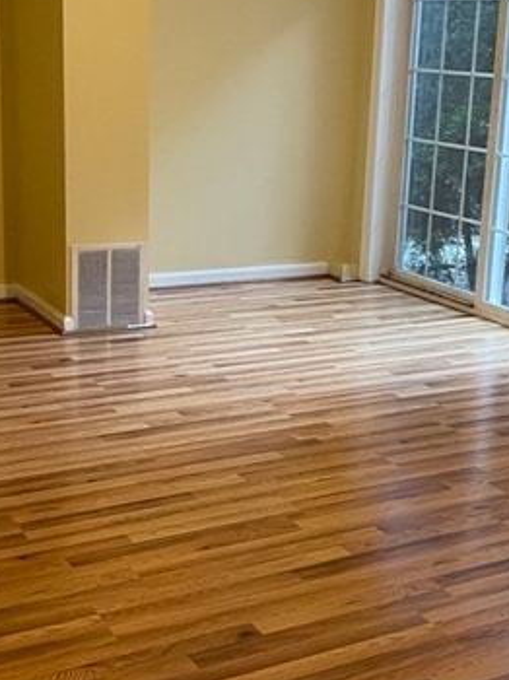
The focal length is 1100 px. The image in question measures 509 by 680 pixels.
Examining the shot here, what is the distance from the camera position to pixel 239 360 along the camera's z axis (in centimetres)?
503

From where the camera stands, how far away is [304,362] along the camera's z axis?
5.02 metres

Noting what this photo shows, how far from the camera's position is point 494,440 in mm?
4087

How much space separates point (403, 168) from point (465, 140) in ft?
1.97

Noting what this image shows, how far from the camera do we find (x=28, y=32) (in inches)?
215

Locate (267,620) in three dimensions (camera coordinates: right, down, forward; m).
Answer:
(0.03, 0.71, 2.79)

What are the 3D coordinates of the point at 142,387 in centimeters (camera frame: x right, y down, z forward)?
(-46, 20, 462)

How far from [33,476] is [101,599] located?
87 cm

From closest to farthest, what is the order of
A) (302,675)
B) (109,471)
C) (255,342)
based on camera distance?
(302,675) < (109,471) < (255,342)

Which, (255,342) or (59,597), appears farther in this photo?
(255,342)

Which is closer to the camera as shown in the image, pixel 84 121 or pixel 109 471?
pixel 109 471

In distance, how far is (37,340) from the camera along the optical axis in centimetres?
526

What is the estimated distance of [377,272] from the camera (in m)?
6.75

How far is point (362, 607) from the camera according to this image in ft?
9.37

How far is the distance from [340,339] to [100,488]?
84.0 inches

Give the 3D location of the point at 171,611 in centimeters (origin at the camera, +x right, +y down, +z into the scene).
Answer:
(-21, 69, 283)

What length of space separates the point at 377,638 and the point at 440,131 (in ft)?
13.4

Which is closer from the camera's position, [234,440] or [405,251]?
[234,440]

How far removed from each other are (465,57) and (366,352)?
1.88 metres

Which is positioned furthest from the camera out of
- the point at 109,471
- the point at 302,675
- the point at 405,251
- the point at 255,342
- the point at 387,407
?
the point at 405,251

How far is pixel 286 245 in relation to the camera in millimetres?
6705

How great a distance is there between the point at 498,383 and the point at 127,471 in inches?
72.6

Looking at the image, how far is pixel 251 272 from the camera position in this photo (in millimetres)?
6630
